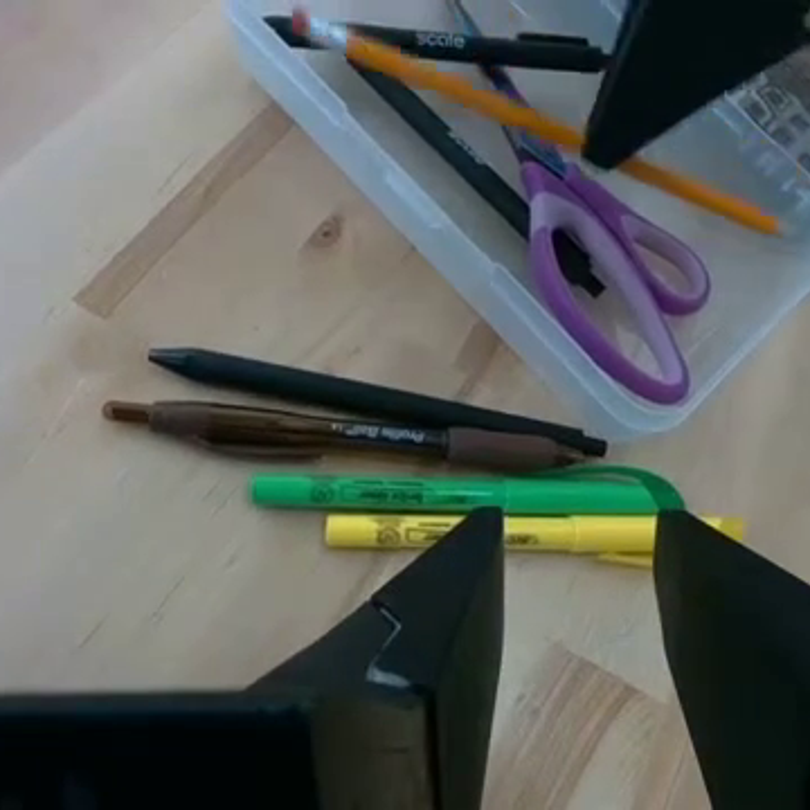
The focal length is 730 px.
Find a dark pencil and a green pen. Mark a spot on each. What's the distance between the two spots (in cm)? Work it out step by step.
Dark pencil: at (221, 370), depth: about 22.3 cm
Green pen: at (525, 496), depth: about 23.2 cm
Gap across the image: about 10.1 cm
Depth gap = 23.2 - 22.3 = 0.9 cm
Distance = sqrt(gap across the image^2 + depth gap^2) = sqrt(10.1^2 + 0.9^2) = 10.1 cm
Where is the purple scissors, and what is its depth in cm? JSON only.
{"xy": [577, 210], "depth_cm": 27.1}
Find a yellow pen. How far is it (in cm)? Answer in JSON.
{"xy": [615, 536], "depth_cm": 23.6}
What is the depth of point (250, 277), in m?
0.245
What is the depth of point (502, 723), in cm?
21.3
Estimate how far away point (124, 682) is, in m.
0.190
